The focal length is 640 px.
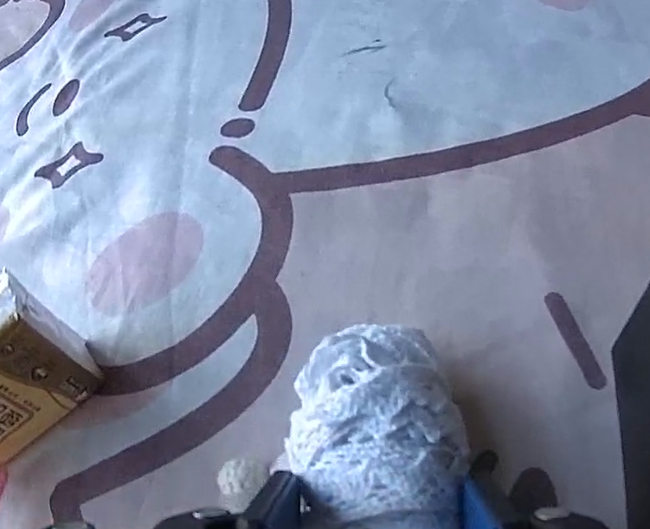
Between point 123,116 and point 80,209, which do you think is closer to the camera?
point 80,209

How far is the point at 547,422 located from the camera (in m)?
0.18

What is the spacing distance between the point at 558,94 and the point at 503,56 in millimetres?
32

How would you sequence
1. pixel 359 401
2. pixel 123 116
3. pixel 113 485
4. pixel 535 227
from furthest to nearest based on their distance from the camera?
pixel 123 116 → pixel 535 227 → pixel 113 485 → pixel 359 401

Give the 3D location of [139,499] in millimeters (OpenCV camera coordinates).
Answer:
(-61, 74, 192)

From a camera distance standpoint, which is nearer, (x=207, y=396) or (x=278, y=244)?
(x=207, y=396)

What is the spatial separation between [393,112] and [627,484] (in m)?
0.17

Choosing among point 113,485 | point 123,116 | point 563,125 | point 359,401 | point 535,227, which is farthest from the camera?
point 123,116

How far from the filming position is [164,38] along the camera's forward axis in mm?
314

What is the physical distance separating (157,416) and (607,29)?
0.832 feet

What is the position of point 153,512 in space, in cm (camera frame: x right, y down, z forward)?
(-5.6, 7.7, 18.9)

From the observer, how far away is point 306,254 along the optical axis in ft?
0.75

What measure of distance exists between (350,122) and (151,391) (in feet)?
0.43

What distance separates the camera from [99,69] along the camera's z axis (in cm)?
31.2

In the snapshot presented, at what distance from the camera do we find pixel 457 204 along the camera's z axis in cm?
22.8

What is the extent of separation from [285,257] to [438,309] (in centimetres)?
5.8

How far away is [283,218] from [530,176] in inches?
3.66

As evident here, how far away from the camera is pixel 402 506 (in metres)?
0.13

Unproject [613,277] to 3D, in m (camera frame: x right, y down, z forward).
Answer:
(0.097, 0.003, 0.202)

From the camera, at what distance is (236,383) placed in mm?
207

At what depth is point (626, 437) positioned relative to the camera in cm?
16.8

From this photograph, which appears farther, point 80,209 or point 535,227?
point 80,209

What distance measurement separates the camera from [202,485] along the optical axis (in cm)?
19.1
